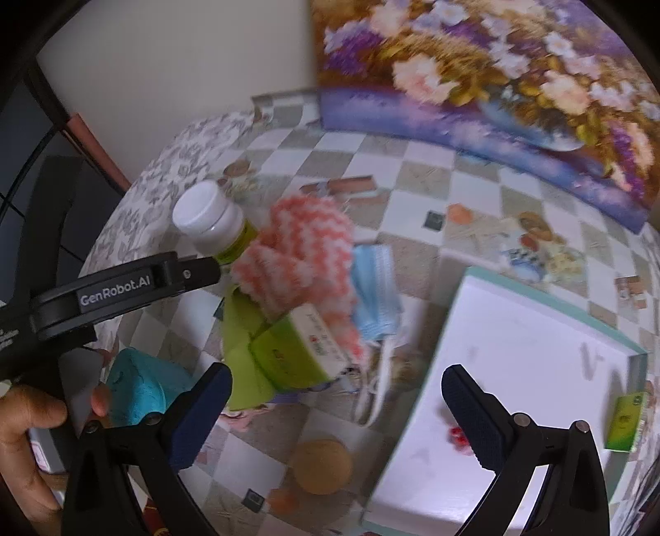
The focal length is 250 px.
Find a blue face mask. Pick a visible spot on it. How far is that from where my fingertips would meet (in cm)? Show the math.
Where the fingertips would meet: at (336, 360), depth ≈ 12.9 cm
Blue face mask: at (376, 313), depth ≈ 20.5 cm
Ahead = object depth − fingertip depth = 20.5 − 12.9 = 7.6 cm
Right of the fingertips ≈ 3.4 cm
Down from the fingertips ≈ -1.7 cm
Total distance = √(ahead² + right² + down²) = √(7.6² + 3.4² + (-1.7)²) = 8.5 cm
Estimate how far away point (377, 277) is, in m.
0.22
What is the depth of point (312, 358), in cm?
14.2
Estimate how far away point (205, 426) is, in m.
0.08
